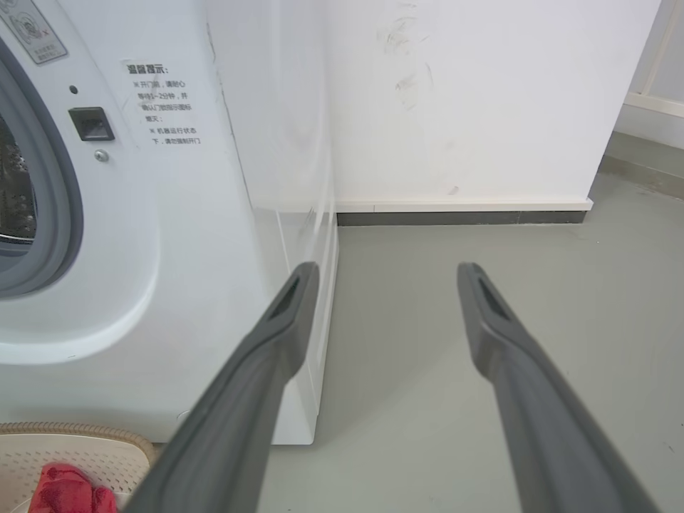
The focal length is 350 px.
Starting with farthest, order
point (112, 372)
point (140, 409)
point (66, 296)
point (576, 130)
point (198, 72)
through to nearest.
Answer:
point (576, 130)
point (140, 409)
point (112, 372)
point (66, 296)
point (198, 72)

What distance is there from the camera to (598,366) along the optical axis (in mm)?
582

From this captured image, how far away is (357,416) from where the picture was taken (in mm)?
565

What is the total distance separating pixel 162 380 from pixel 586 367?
2.162 feet

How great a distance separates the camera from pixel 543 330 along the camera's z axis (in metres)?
0.654

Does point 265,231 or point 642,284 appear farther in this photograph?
point 642,284

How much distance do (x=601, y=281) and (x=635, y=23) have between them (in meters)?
0.528

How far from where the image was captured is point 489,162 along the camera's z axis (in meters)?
0.821

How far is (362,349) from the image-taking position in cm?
66.7

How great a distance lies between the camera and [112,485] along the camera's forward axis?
48.8 centimetres

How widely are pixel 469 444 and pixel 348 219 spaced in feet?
2.091

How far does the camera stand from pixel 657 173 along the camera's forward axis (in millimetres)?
1020

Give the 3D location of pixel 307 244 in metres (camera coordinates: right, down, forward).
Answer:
(-0.045, -0.016, 0.471)

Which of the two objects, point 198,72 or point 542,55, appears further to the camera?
point 542,55

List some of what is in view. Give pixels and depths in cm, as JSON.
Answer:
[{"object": "dark baseboard", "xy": [462, 217], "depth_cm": 93.3}]

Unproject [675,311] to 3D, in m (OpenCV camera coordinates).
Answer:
(0.697, 0.117, 0.655)

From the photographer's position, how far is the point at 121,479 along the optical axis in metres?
0.478

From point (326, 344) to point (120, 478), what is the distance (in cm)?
34.5
